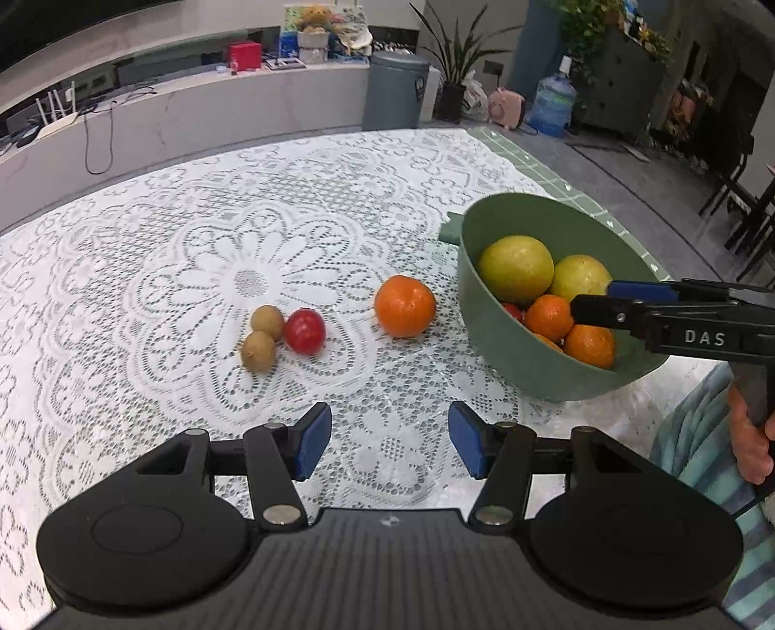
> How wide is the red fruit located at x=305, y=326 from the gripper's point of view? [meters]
I'd say 0.030m.
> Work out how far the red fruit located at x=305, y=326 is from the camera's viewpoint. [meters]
I'd estimate 0.248m.
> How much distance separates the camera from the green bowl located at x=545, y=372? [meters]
It's about 0.214m away.
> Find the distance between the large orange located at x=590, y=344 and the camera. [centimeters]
25.7cm or so.
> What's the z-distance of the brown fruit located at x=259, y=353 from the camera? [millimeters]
It's roughly 231mm from the lens.
